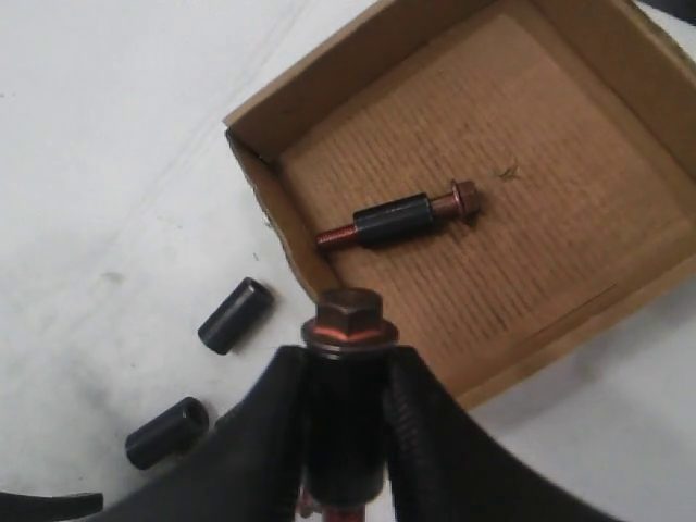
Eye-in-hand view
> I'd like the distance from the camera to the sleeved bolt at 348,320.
I'd say 10.1cm.
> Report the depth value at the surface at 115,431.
It's 26.3cm away.
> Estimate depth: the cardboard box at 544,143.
It's about 23.9cm away.
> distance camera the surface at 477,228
That's 23.8cm.
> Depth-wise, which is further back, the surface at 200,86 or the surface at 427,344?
That's the surface at 200,86.
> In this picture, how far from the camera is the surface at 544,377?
Close to 22.0cm.
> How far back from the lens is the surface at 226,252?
26.7cm, roughly.
